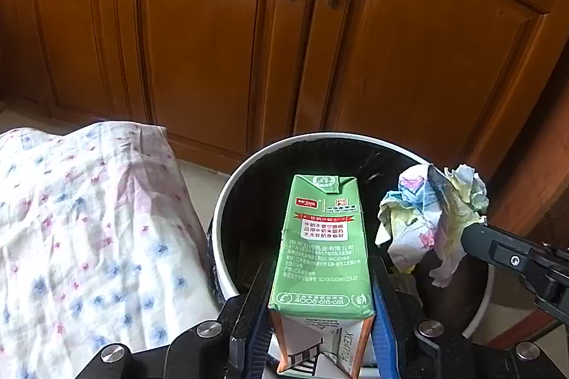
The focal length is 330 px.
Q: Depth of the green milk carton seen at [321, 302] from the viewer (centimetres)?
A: 9.6 centimetres
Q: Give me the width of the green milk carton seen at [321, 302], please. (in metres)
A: 0.031 metres
